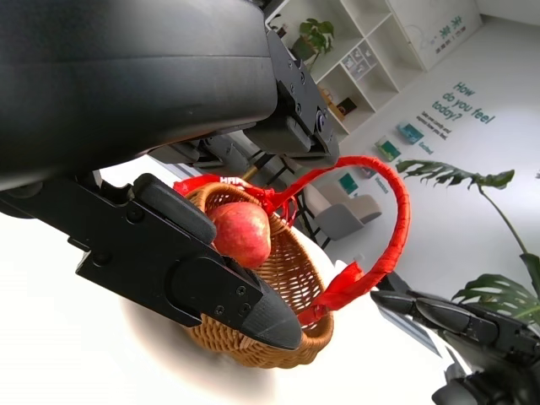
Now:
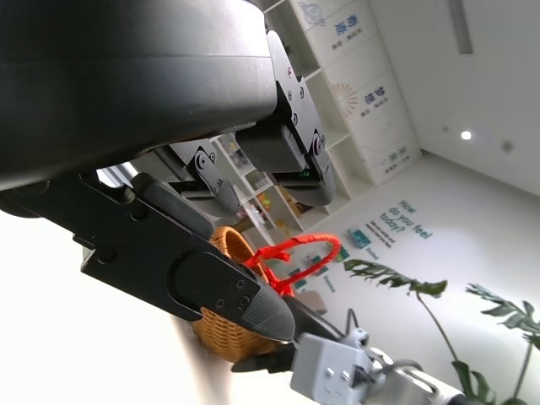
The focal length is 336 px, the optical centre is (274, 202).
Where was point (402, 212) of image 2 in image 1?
[458, 96]
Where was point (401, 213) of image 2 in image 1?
[457, 97]
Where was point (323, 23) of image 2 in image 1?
out of view
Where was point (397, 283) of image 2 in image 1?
[457, 180]
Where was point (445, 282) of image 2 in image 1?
[512, 171]
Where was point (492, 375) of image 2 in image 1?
out of view
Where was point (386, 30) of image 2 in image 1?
out of view
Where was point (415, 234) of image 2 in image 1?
[474, 119]
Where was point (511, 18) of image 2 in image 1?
out of view
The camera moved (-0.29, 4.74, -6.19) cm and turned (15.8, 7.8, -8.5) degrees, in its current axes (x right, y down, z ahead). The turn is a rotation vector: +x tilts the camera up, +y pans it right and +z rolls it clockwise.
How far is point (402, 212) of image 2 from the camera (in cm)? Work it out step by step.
Same point in image 1: (458, 96)
Lens distortion: small
With the camera's turn undone = (458, 96) rotated by (-15.8, -7.8, 8.5) degrees = (403, 217)
Disparity in y = 217 - 212 = 5 px, too small to triangulate
Estimated depth ≈ 365.1 cm
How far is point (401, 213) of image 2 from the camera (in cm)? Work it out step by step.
Same point in image 1: (457, 97)
Lens distortion: small
With the camera's turn undone = (457, 97) rotated by (-15.8, -7.8, 8.5) degrees = (402, 218)
Disparity in y = 218 - 213 = 5 px, too small to triangulate
Estimated depth ≈ 364.8 cm
